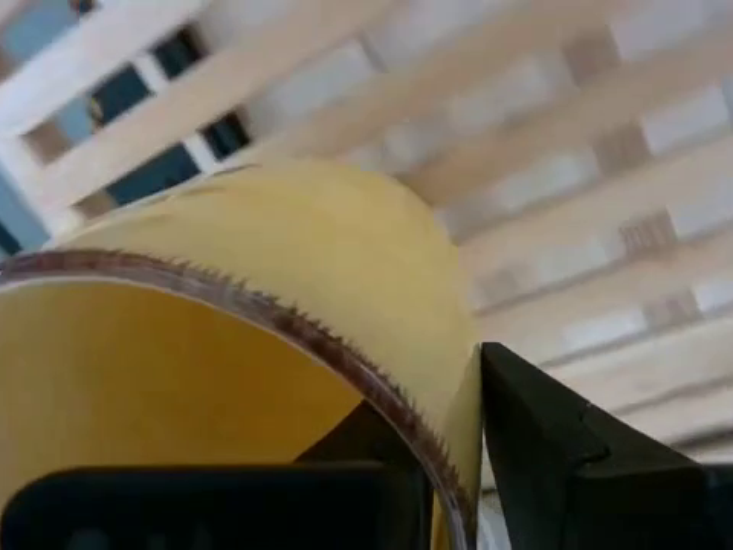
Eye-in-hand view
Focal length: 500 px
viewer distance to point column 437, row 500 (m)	0.067
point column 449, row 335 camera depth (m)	0.091
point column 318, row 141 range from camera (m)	0.151
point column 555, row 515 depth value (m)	0.062
